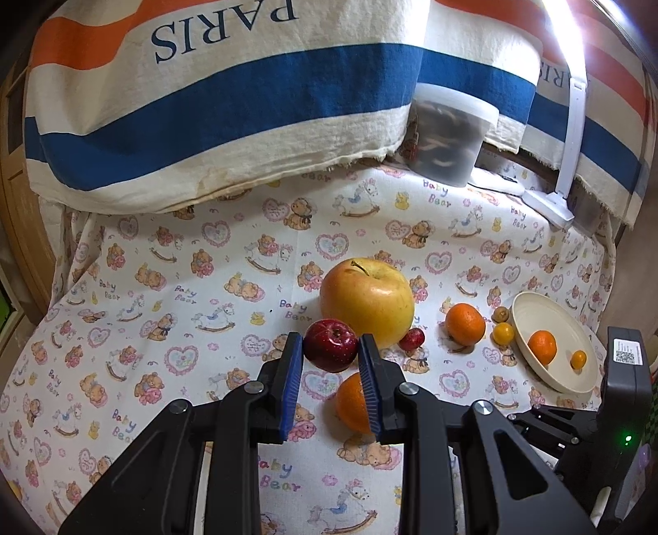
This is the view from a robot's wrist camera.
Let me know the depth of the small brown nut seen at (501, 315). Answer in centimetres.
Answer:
27.9
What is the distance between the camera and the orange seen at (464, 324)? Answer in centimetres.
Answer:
23.6
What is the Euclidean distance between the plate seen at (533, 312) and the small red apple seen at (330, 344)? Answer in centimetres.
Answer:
37.5
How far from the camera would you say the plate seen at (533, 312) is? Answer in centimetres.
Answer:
29.9
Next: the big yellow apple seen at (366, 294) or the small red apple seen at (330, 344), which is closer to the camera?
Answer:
small red apple
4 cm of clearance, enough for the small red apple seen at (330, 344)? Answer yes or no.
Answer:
yes
